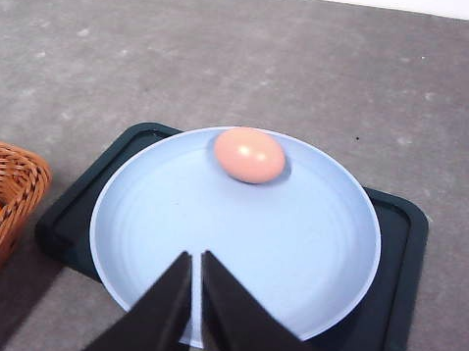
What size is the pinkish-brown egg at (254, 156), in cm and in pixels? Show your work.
Actual size ≈ 5.6 cm
Edges: (214, 146), (284, 164)
Apparent size = sqrt((284 - 214)^2 + (164 - 146)^2) = 72 px
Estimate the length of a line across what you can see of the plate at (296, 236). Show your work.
Actual size ≈ 19.4 cm
Edges: (90, 246), (378, 224)
Apparent size = sqrt((378 - 90)^2 + (246 - 224)^2) = 289 px
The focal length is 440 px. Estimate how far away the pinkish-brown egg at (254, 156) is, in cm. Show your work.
Distance from the camera = focal length * actual size / apparent size = 440 * 5.6 / 72 = 34.2 cm
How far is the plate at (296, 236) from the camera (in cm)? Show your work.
Distance from the camera = focal length * actual size / apparent size = 440 * 19.4 / 289 = 29.5 cm
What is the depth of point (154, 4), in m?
0.65
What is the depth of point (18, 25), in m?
0.61
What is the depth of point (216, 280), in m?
0.10
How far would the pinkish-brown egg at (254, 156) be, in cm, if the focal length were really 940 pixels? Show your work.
Distance from the camera = focal length * actual size / apparent size = 940 * 5.6 / 72 = 73.1 cm
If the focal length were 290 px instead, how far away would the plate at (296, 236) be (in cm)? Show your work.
Distance from the camera = focal length * actual size / apparent size = 290 * 19.4 / 289 = 19.5 cm
